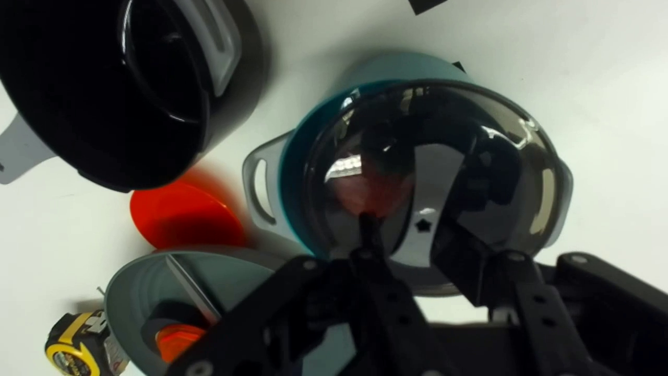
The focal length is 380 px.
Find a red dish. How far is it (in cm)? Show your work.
Pixel: (188, 219)
Opposite edges: (130, 211), (238, 207)
Apparent size = √((238 - 130)² + (211 - 207)²) = 108 px
True size ≈ 8.7 cm
Depth = focal length × true size / apparent size = 380 × 8.7 / 108 = 30.6 cm
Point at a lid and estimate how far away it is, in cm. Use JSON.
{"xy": [438, 172], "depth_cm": 16.0}
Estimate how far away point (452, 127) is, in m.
0.15
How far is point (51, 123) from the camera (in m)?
0.21
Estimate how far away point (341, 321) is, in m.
0.12
